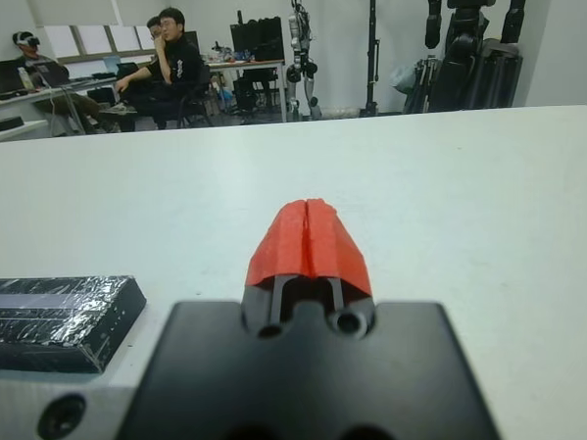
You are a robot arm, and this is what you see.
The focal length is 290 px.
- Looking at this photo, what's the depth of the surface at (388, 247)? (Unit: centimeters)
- ~23.7 centimeters
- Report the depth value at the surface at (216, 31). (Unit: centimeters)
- ~366.1 centimeters
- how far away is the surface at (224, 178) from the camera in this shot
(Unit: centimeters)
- ~41.0 centimeters
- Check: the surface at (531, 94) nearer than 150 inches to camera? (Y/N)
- Y
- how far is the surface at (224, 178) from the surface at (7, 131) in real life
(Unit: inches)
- ~42.2 inches
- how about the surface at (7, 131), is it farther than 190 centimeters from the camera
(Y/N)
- N
